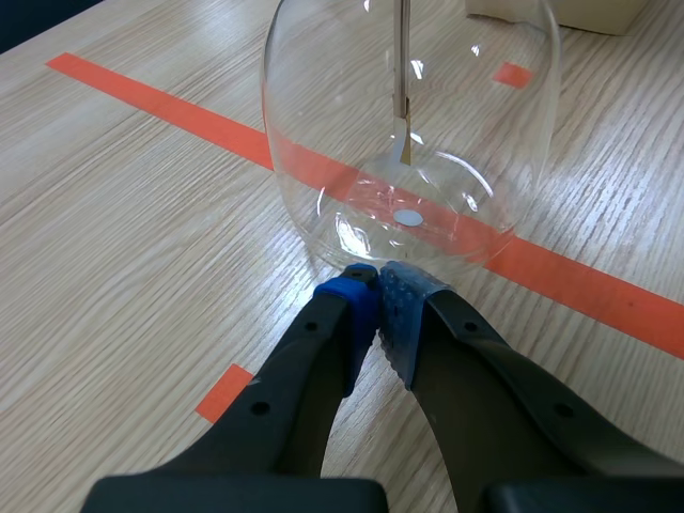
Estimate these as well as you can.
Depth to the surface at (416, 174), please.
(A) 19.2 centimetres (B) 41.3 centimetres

A

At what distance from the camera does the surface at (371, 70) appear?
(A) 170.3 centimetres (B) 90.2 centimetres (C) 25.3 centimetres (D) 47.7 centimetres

C

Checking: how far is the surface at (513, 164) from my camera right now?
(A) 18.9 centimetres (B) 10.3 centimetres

A

